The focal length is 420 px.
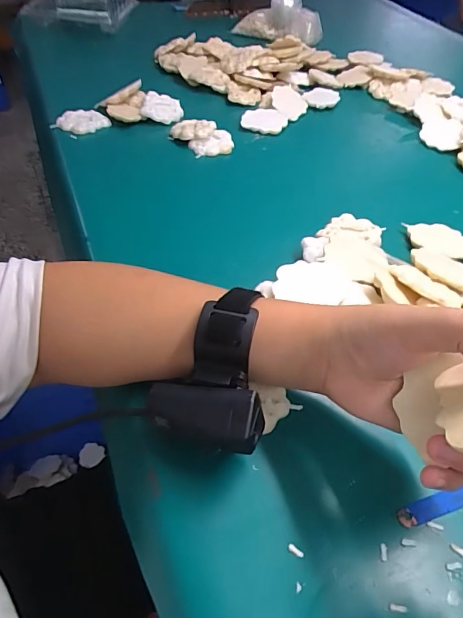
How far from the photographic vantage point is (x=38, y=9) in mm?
828

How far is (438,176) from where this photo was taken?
0.565 metres

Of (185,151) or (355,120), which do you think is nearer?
(185,151)

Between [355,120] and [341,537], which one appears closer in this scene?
[341,537]

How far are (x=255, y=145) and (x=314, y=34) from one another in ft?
1.444

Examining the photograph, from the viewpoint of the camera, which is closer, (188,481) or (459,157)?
(188,481)

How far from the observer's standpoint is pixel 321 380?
0.261m

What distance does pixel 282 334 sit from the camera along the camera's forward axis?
0.861 ft

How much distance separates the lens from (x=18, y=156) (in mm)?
1908

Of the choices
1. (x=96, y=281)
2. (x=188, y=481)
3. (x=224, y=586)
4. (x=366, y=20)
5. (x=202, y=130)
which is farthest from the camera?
(x=366, y=20)

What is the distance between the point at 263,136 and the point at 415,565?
20.38 inches

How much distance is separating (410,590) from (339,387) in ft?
0.377

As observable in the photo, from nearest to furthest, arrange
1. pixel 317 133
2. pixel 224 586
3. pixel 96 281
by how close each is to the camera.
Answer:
pixel 224 586 < pixel 96 281 < pixel 317 133

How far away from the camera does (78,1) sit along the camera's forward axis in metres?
0.814

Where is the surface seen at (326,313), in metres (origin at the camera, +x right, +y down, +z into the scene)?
(0.058, 0.003, 0.260)

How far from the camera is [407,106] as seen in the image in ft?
2.093

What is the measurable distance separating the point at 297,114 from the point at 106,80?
0.433 meters

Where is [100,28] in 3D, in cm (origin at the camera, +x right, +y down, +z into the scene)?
(-25.5, -54.7, 82.4)

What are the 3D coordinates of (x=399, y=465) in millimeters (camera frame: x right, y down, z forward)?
(111, 103, 279)

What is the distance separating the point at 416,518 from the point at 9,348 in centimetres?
27.9

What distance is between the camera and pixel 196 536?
0.813 ft

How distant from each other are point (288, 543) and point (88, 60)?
3.035 feet

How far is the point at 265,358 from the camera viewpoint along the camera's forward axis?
0.880 ft
